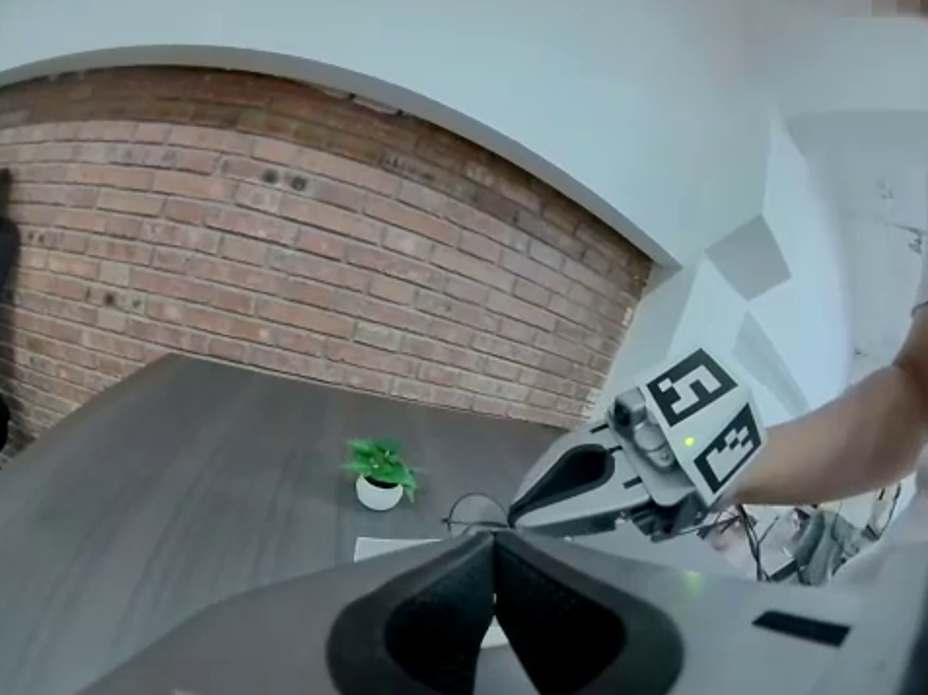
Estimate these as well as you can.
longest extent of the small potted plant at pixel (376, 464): 9.8 centimetres
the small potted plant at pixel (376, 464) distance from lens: 36.7 centimetres
